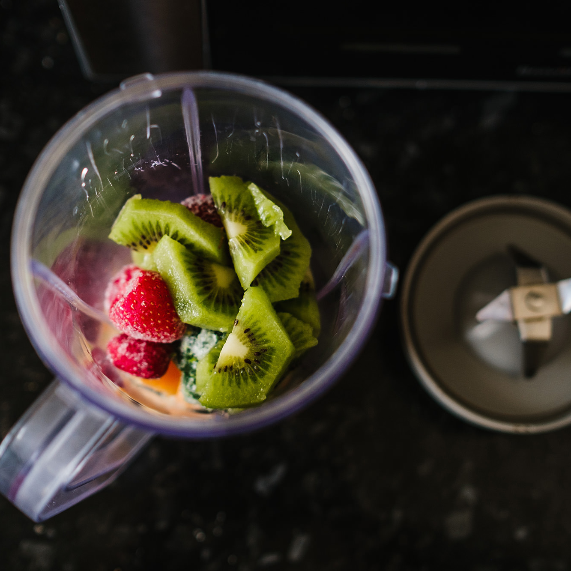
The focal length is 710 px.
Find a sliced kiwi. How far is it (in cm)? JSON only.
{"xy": [245, 357], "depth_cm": 25.6}
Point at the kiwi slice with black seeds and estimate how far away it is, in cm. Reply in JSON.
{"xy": [169, 224], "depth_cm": 26.6}
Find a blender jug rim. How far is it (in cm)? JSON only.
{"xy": [28, 282], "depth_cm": 24.4}
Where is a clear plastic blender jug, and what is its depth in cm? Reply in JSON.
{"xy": [83, 261], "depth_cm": 28.8}
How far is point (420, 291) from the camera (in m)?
0.370
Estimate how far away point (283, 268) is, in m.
0.274
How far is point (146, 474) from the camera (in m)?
0.362
